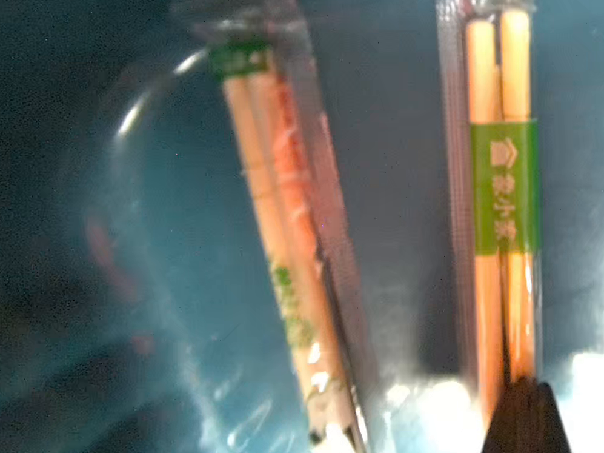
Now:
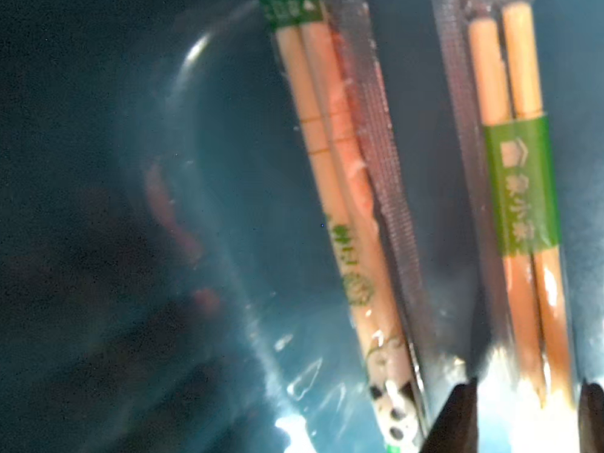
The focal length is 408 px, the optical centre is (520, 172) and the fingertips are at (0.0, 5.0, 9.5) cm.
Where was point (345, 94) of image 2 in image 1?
[289, 141]
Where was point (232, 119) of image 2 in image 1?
[174, 169]
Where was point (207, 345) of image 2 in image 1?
[141, 391]
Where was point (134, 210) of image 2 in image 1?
[70, 256]
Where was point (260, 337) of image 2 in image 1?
[199, 381]
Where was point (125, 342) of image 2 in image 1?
[51, 389]
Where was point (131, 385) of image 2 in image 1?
[57, 432]
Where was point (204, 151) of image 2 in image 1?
[148, 195]
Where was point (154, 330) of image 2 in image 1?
[85, 376]
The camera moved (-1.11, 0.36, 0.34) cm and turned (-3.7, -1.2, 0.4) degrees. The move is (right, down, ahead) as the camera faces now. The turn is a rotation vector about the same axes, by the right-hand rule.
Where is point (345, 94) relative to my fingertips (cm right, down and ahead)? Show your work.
Same point in image 1: (289, 141)
Lens distortion: small
Without the rotation = (289, 141) rotated by (3.7, 1.2, -0.4) degrees = (298, 116)
Parallax in x = 298 - 345 = -47 px
Pixels from centre = 298 - 520 = -222 px
Depth = (focal length * move right - pixels from centre * move ahead) / parallax = (408 * (-1.11) - (-222) * 0.34) / (-47) = (-452.88 - (-75.48)) / (-47) = -377.4 / (-47) = 8.0 cm
Right of the camera = (x - centre x) * depth / focal length = (345 - 520) * 8.0 / 408 = -3.4 cm
Down from the camera = (y - centre y) * depth / focal length = (94 - 172) * 8.0 / 408 = -1.5 cm
Offset = (right, down, depth) - fingertips = (-3.4, -1.5, 8.0) - (0.0, 5.0, 9.5) = (-3.4, -6.5, -1.5) cm
Between the fingers? no
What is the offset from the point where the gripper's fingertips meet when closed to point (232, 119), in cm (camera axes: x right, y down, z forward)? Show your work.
Same point in image 1: (174, 169)
Lens distortion: small
Without the rotation = (174, 169) rotated by (3.7, 1.2, -0.4) degrees = (188, 145)
Parallax in x = 188 - 232 = -44 px
Pixels from centre = 188 - 520 = -332 px
Depth = (focal length * move right - pixels from centre * move ahead) / parallax = (408 * (-1.11) - (-332) * 0.34) / (-44) = (-452.88 - (-112.88)) / (-44) = -340 / (-44) = 7.7 cm
Right of the camera = (x - centre x) * depth / focal length = (232 - 520) * 7.7 / 408 = -5.4 cm
Down from the camera = (y - centre y) * depth / focal length = (119 - 172) * 7.7 / 408 = -1.0 cm
Offset = (right, down, depth) - fingertips = (-5.4, -1.0, 7.7) - (0.0, 5.0, 9.5) = (-5.4, -6.0, -1.8) cm
Between the fingers? no
